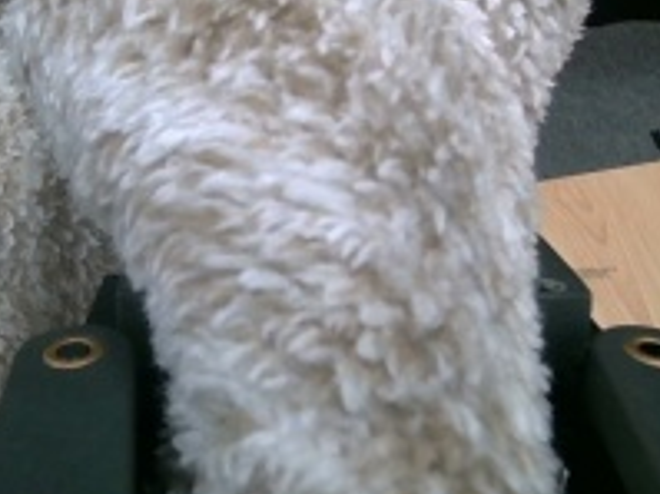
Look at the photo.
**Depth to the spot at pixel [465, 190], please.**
Approx. 7.3 cm

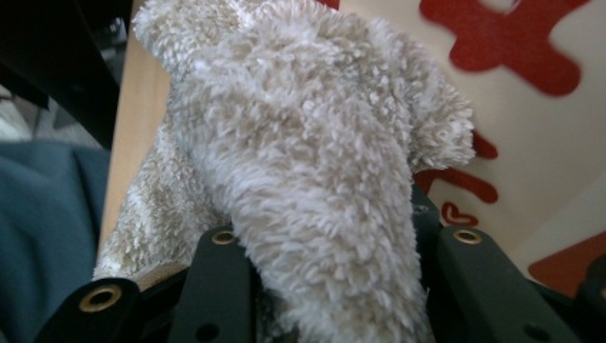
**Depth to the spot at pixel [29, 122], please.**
Approx. 124.2 cm

